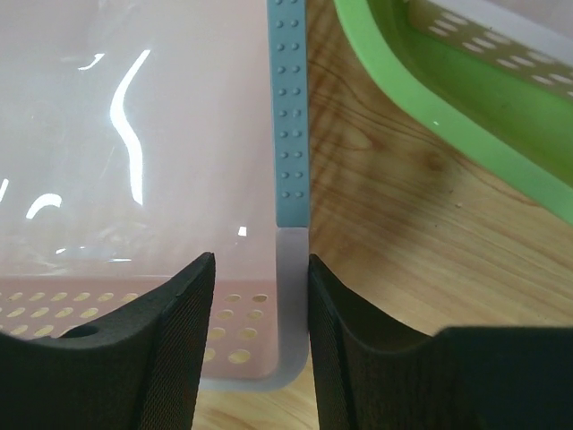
Question: does the spot at pixel 412,190 sit closer to the lens than the spot at pixel 225,407 does
Yes or no?
Answer: Yes

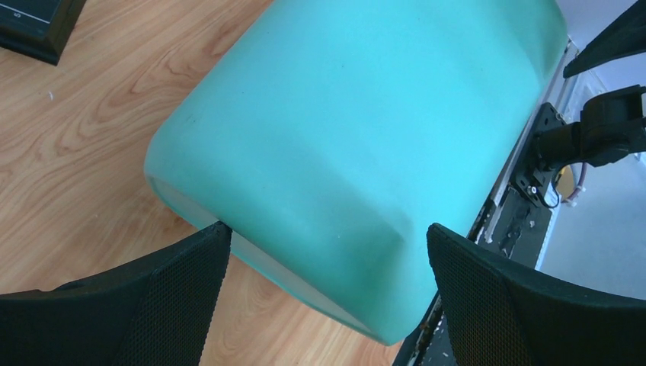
Question: does the spot at pixel 145,69 sit closer to the lens than the spot at pixel 619,300 does
Yes or no?
Answer: No

